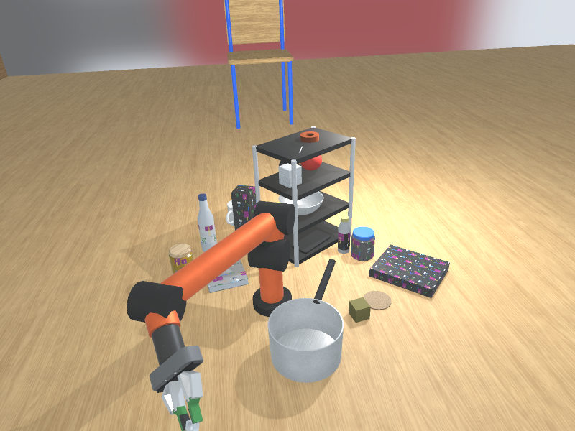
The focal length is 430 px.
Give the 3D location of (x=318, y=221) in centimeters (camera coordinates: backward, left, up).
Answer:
(-155.1, -11.3, -2.2)

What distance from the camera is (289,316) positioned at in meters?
1.23

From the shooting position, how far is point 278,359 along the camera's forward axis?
1104 millimetres

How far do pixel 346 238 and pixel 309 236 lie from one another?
6.41 inches

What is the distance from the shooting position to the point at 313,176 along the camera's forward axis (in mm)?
1563

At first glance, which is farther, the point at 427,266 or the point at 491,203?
the point at 491,203

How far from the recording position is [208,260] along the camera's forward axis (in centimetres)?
109.0

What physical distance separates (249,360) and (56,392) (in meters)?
0.50

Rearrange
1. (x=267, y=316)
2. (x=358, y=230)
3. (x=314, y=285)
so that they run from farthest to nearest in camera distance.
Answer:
(x=358, y=230), (x=314, y=285), (x=267, y=316)

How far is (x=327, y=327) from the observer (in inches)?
48.47

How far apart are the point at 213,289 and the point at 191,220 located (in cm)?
52.9

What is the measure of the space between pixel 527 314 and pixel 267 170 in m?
1.44

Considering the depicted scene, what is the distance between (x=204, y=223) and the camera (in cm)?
158.4

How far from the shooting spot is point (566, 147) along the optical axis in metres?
2.49

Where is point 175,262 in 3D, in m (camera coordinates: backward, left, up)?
(-1.416, 0.370, -0.156)

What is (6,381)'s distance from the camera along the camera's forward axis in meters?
1.14

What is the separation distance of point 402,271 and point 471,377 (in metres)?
0.42

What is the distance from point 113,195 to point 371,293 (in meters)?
1.40

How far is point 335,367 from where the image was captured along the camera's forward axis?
3.680 ft

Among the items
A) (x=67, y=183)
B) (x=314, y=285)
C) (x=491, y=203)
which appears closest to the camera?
(x=314, y=285)

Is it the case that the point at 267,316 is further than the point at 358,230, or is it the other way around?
the point at 358,230

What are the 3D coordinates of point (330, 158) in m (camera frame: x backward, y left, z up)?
(-2.466, -0.251, 0.329)
